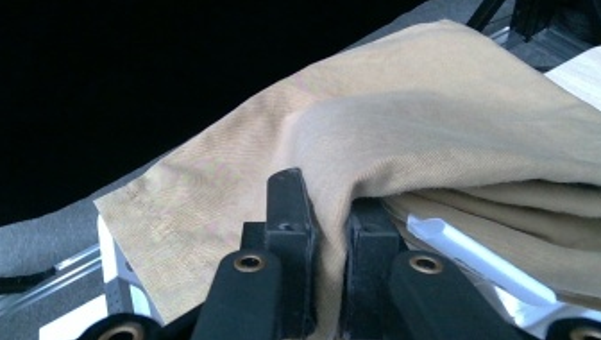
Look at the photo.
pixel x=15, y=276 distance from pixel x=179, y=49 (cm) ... 94.8
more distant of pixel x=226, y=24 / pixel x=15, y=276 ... pixel x=15, y=276
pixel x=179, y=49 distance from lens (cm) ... 91.6
